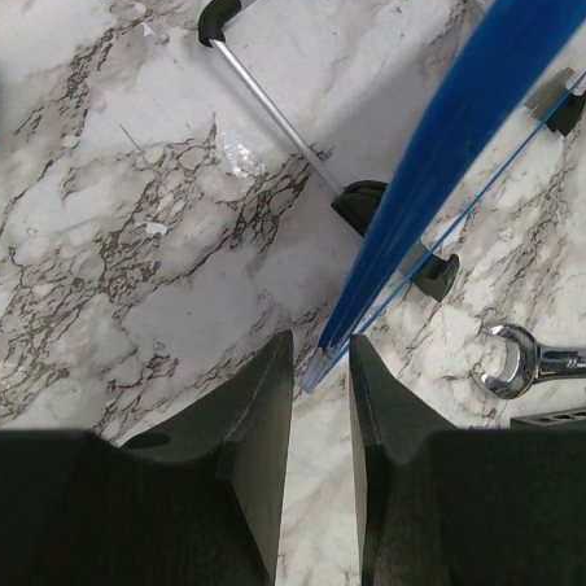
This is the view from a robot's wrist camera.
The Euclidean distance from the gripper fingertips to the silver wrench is 18.4 centimeters.
